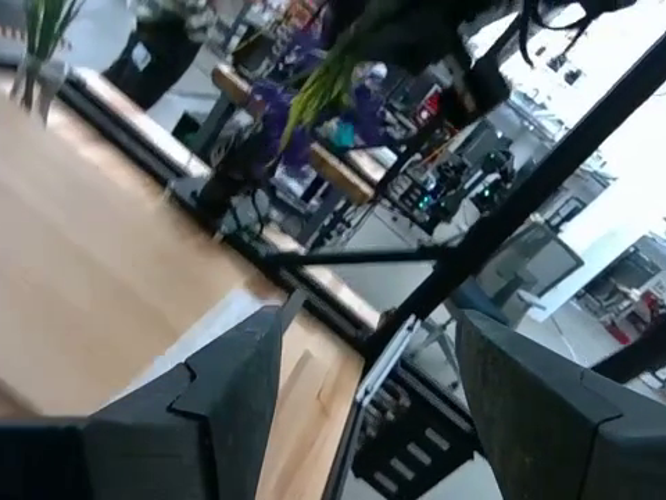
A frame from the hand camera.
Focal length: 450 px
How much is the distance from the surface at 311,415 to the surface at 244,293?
24 cm
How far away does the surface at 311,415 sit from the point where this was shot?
55 cm
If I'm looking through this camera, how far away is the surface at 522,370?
8 cm
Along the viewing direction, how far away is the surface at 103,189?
37 cm
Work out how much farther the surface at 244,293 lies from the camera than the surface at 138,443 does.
34 cm
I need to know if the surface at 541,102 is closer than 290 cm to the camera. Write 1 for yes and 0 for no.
0
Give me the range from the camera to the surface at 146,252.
34 cm
